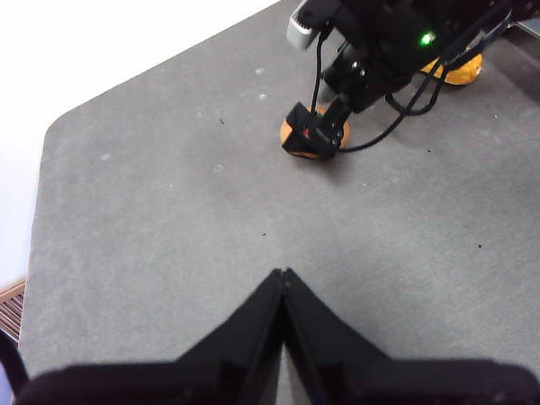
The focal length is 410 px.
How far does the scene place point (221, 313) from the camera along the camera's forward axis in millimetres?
443

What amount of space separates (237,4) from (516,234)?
662mm

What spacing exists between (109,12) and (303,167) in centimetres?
49.3

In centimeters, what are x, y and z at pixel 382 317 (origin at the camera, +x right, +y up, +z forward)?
(10.4, -10.6, 37.8)

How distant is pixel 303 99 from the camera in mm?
609

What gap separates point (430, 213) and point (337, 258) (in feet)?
0.35

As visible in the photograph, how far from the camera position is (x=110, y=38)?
77.5 centimetres

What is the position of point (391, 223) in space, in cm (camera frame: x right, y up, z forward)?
(12.9, -2.3, 43.2)

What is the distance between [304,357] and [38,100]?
897mm

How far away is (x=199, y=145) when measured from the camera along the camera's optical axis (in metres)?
0.63

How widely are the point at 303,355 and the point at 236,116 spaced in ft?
1.92

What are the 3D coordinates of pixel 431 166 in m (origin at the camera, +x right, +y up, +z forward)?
(0.182, 0.040, 0.455)

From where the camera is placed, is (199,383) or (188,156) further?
(188,156)

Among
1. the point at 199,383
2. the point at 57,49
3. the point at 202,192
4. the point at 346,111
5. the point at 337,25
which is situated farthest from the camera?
the point at 57,49

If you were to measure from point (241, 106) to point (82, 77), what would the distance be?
14.57 inches

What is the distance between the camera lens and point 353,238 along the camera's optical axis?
1.441 feet

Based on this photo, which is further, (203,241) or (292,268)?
(203,241)

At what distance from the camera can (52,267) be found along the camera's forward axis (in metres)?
0.59

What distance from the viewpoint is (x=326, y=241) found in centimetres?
44.8

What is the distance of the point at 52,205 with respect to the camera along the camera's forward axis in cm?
67.8

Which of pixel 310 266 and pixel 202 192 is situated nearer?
pixel 310 266

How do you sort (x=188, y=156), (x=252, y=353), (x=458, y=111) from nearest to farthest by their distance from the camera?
1. (x=252, y=353)
2. (x=458, y=111)
3. (x=188, y=156)

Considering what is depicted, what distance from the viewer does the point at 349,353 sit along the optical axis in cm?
7.9
